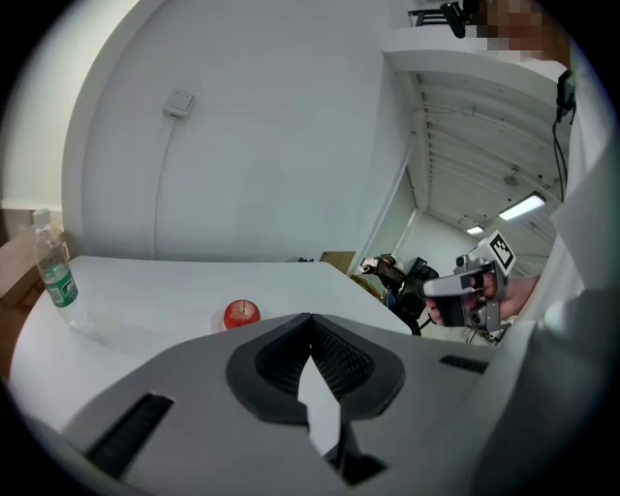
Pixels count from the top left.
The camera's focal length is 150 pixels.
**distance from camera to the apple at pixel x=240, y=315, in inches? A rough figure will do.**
10 in

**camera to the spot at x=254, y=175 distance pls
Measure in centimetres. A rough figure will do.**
53 cm

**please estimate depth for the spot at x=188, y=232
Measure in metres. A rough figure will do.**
0.45 m

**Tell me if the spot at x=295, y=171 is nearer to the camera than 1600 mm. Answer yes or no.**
yes

